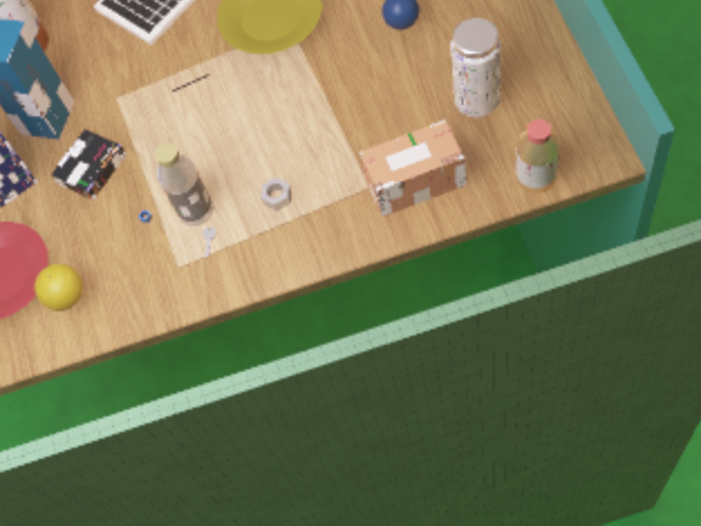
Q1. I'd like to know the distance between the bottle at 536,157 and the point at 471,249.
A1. 1.06 m

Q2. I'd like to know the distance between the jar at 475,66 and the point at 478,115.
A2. 0.12 m

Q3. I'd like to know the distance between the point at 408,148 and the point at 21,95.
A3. 0.57 m

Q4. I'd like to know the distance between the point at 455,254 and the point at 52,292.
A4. 1.21 m

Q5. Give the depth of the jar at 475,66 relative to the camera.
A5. 1.42 m

